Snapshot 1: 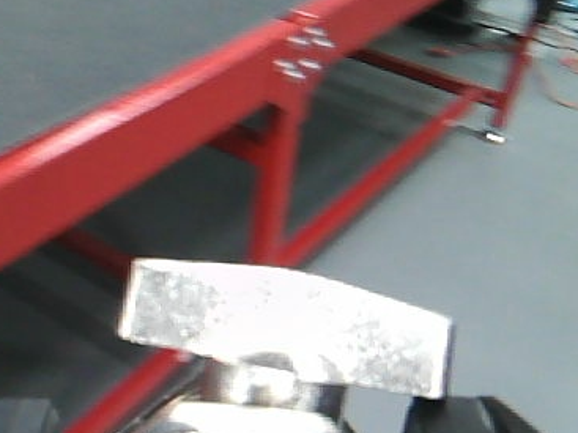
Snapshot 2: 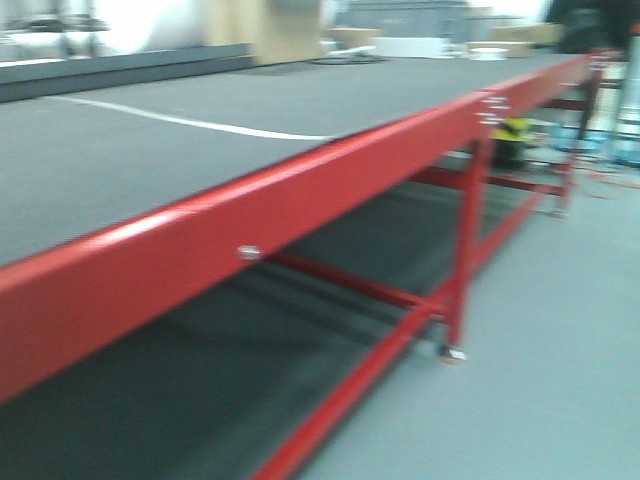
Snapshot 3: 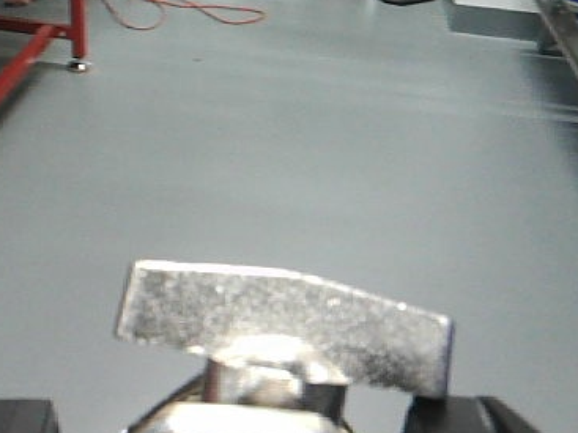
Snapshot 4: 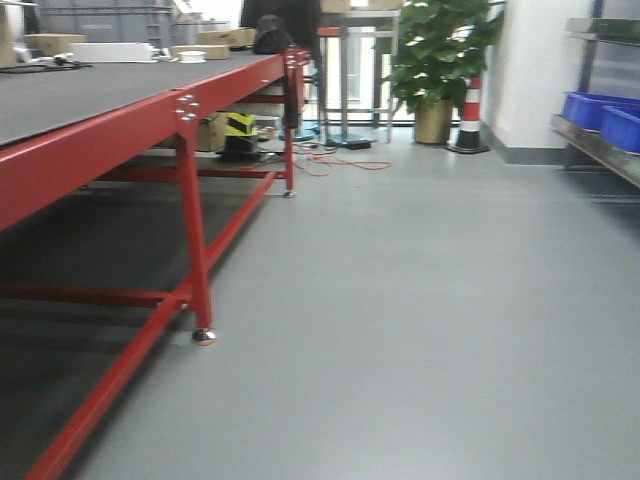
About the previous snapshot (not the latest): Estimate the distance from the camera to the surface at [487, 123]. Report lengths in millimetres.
2562
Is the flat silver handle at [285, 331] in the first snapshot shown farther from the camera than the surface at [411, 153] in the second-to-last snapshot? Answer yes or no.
No.
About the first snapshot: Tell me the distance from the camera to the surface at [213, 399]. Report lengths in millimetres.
118
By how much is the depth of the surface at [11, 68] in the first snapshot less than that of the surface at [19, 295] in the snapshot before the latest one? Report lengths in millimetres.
806
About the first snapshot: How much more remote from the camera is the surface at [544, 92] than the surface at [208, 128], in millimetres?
1784
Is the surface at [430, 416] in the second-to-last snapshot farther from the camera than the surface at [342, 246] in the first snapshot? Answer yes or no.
No.
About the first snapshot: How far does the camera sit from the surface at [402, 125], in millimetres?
2437
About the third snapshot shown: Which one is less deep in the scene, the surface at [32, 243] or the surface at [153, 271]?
surface at [153, 271]
